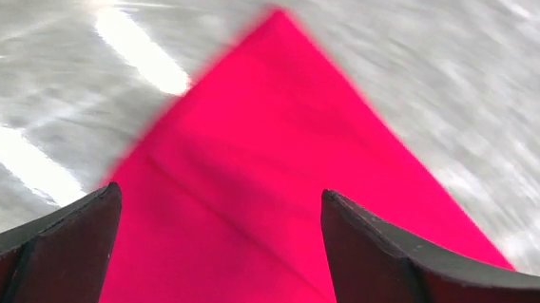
(1) how far is the hand from the cloth located at (x=218, y=292) at the finger tips
Give it in cm. Format: JSON
Solution: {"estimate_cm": 14.2}
